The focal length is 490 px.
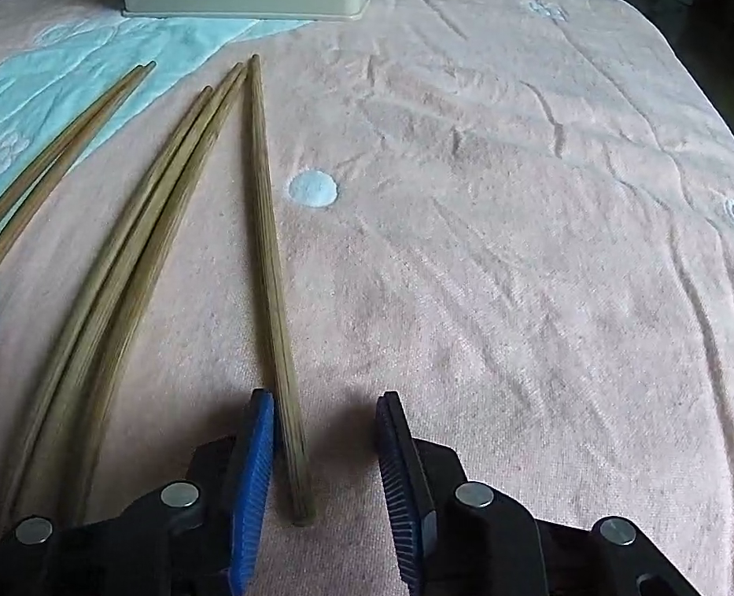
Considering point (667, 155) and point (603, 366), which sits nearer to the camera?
point (603, 366)

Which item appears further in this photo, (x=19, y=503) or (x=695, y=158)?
(x=695, y=158)

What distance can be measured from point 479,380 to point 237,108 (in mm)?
170

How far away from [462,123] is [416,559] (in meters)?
0.200

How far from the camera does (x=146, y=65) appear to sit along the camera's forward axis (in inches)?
9.61

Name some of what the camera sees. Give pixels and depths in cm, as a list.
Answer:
- single chopstick (271,252): 16.0 cm

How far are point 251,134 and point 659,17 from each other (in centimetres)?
66.7

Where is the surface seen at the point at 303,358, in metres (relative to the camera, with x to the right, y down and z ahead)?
(-0.018, 0.018, 0.139)

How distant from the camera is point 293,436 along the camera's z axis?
122 millimetres

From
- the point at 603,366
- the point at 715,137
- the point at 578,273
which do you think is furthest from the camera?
the point at 715,137

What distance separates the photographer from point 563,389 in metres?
0.139

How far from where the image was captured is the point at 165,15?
0.982 ft

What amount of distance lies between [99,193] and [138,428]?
109 millimetres

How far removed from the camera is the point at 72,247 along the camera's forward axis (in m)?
0.158

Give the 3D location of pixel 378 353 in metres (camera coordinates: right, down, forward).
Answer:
(0.004, 0.016, 0.142)

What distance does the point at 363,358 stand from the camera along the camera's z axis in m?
0.141

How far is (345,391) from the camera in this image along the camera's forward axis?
134mm

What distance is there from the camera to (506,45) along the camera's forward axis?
0.291 meters
